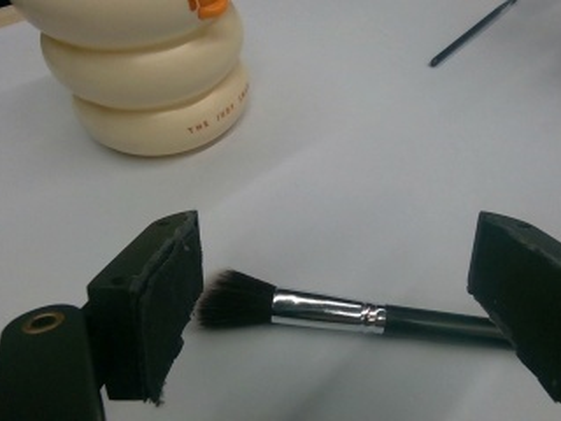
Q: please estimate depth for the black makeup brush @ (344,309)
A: It's 6.3in away.
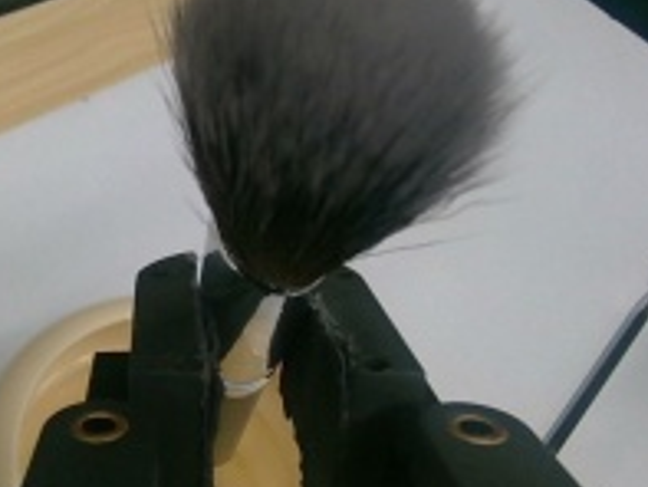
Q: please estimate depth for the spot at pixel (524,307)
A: It's 15.4in away.
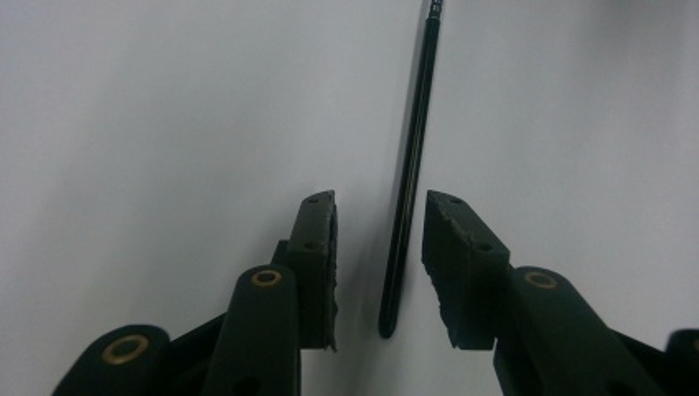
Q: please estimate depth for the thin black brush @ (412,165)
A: It's 5.1in away.
